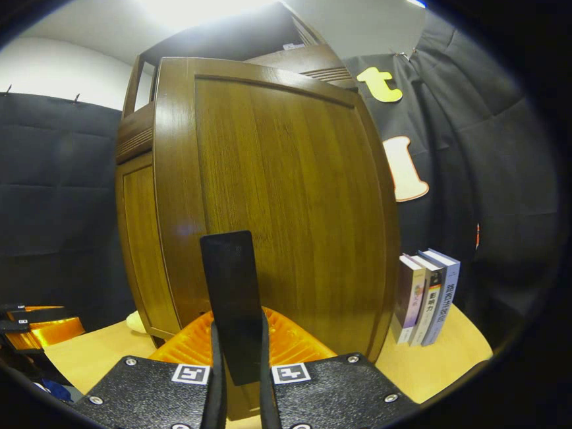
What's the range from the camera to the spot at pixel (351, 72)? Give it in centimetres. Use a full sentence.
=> In this image, the depth of the spot at pixel (351, 72) is roughly 76.4 centimetres.
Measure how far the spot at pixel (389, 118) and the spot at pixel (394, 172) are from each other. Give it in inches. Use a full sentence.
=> The distance separating the spot at pixel (389, 118) and the spot at pixel (394, 172) is roughly 10.3 inches.
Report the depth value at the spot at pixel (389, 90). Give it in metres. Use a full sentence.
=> The z-distance from the camera to the spot at pixel (389, 90) is 0.702 metres.
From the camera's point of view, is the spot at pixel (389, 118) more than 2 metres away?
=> no
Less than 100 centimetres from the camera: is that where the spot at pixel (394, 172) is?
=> yes
